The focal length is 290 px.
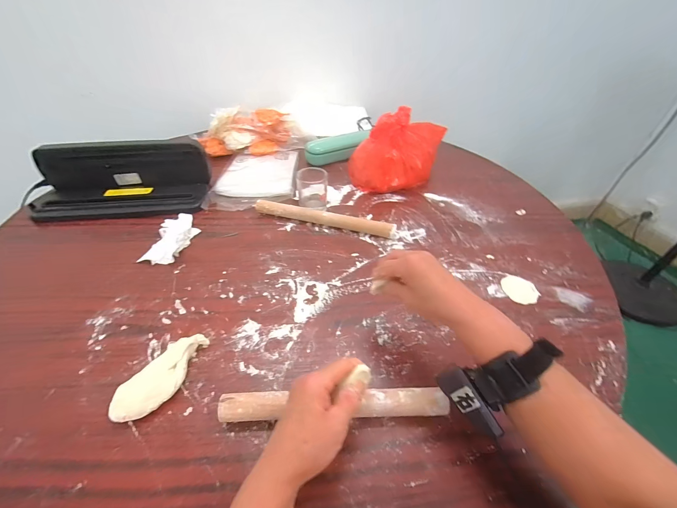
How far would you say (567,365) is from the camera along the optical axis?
385 millimetres

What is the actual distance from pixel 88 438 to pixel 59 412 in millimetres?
58

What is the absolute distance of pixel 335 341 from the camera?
400 mm

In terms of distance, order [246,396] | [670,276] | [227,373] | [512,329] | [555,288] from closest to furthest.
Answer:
[512,329] → [246,396] → [227,373] → [555,288] → [670,276]

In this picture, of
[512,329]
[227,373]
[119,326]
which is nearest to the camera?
[512,329]

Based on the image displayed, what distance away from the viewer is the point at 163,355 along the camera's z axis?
1.156 ft

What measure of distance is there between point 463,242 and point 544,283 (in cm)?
15.1

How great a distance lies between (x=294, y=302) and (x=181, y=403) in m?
0.188

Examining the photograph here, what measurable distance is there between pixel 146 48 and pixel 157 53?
0.086 metres

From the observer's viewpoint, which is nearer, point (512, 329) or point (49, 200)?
point (512, 329)

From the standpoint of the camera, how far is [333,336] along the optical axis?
406 mm

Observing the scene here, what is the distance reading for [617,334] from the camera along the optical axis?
1.390 feet

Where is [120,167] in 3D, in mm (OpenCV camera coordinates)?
(-494, -196, 646)

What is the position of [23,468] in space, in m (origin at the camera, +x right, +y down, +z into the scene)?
(-0.317, 0.216, 0.287)

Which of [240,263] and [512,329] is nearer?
[512,329]

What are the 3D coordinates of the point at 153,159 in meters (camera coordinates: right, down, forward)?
(-0.423, -0.217, 0.652)

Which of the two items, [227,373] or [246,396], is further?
[227,373]

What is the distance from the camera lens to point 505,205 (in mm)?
673

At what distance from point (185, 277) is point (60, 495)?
0.928ft

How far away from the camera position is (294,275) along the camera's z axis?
0.488m

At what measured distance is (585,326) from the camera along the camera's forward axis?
17.19 inches

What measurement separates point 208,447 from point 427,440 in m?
0.239

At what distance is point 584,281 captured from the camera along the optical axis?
0.503 meters
